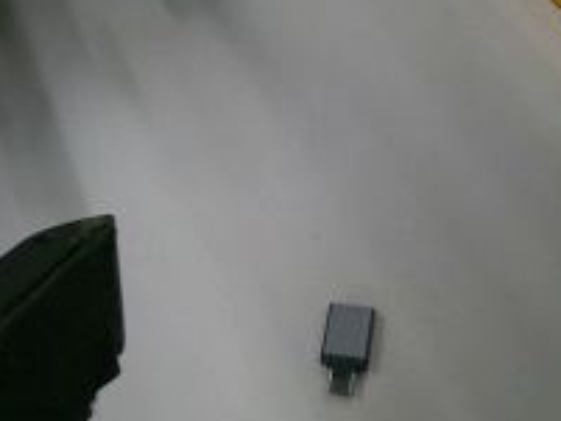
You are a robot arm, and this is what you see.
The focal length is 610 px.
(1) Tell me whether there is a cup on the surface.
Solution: No, there is no cup in view.
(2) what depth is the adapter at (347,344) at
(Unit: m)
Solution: about 0.181 m
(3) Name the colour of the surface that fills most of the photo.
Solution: Light grey.
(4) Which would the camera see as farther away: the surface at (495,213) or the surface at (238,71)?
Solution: the surface at (238,71)
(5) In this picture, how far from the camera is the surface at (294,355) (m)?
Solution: about 0.191 m
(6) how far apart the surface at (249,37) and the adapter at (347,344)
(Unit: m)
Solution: about 0.139 m
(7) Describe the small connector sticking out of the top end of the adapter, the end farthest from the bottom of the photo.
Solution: The adapter's connector sticks out of its bottom end in the photo, not its top end.
